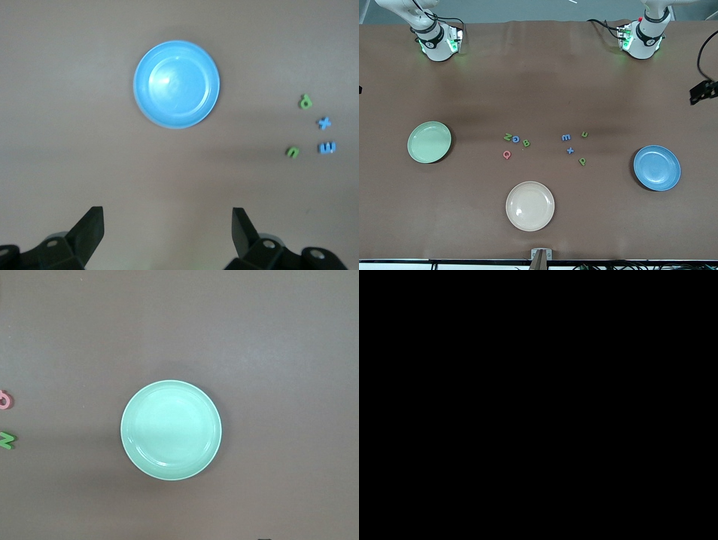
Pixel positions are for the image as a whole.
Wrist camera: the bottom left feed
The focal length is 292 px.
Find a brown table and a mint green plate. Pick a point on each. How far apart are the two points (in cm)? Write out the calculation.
Brown table: at (309, 347), depth: about 55.9 cm
Mint green plate: at (170, 430), depth: about 59.2 cm
Gap in the image plane: about 31.3 cm
Depth gap = 59.2 - 55.9 = 3.3 cm
Total distance = sqrt(gap in the image plane^2 + depth gap^2) = sqrt(31.3^2 + 3.3^2) = 31.5 cm
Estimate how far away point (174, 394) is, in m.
0.58
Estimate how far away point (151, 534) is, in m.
0.64
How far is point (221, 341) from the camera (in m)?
0.56
